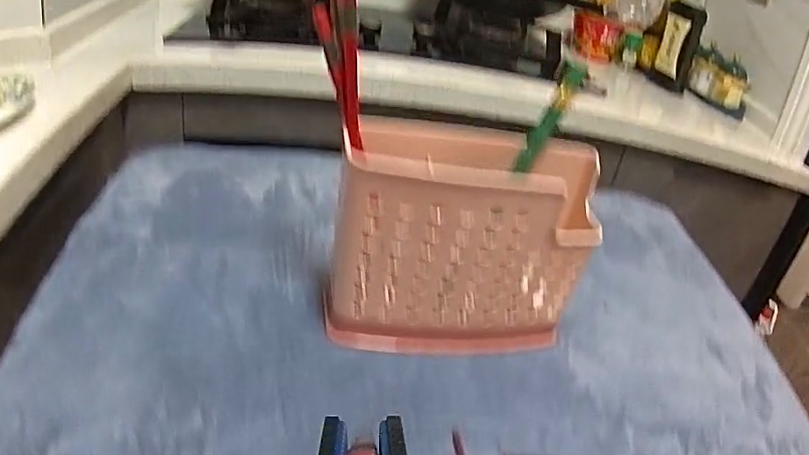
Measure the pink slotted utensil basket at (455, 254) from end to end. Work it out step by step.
Physical size ≈ 16.5 cm
Edges: (453, 353), (481, 129)
Apparent size = sqrt((481 - 453)^2 + (353 - 129)^2) = 226 px
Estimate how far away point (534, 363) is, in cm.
40.0
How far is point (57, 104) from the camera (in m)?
0.536
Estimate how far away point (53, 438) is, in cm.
29.2
